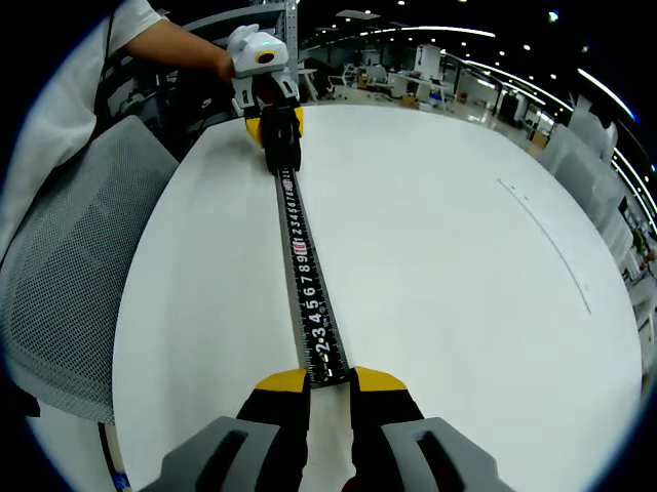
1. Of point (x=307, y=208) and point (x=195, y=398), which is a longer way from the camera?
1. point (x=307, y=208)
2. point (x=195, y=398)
1. point (x=307, y=208)
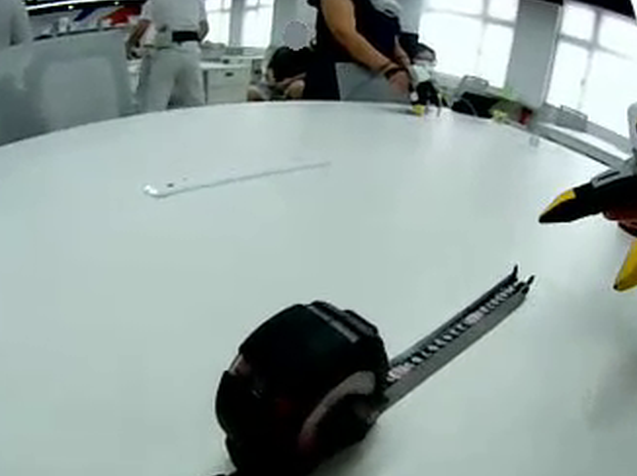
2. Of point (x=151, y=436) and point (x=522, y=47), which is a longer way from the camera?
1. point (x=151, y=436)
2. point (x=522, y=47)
2. point (x=522, y=47)
